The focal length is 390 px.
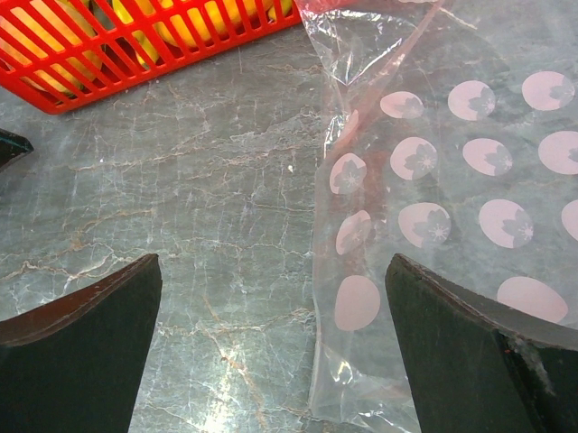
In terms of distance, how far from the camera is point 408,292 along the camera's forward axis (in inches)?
4.92

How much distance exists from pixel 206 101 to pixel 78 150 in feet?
0.408

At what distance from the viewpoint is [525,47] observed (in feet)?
0.969

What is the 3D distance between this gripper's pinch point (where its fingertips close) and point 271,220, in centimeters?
13.2

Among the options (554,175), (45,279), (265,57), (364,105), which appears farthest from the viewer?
(265,57)

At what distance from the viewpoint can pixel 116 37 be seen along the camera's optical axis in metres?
0.295

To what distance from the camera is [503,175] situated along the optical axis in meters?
0.206

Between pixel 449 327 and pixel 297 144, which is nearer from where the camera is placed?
pixel 449 327

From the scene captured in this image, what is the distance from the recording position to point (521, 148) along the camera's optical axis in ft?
0.697

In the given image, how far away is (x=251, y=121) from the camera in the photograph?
0.317 m

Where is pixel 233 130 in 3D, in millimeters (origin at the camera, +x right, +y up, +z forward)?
(-46, 70, 318)

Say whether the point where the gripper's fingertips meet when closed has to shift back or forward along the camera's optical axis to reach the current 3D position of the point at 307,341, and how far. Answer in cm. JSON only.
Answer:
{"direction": "forward", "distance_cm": 9.4}

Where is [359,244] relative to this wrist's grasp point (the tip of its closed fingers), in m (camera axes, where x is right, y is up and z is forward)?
(0.041, 0.003, 0.046)

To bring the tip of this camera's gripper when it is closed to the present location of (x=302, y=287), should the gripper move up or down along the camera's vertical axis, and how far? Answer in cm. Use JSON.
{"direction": "down", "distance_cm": 2.9}

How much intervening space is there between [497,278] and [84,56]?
0.325m

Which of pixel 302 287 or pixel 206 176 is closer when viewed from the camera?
pixel 302 287

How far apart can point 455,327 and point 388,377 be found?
0.269ft

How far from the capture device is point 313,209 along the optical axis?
0.276 m

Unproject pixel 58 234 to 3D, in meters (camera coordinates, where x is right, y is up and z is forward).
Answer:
(-0.188, -0.015, 0.311)

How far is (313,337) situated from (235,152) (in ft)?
0.506

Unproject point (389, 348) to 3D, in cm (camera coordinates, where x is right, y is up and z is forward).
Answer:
(4.3, -5.6, 16.6)

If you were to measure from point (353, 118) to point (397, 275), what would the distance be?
5.44 inches

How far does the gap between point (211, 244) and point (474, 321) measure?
0.219m

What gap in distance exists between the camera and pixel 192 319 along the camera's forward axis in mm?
262

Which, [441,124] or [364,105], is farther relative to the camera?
[364,105]

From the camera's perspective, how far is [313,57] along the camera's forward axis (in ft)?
1.090

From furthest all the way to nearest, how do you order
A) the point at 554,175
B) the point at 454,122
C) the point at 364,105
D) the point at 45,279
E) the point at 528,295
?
1. the point at 45,279
2. the point at 364,105
3. the point at 454,122
4. the point at 554,175
5. the point at 528,295
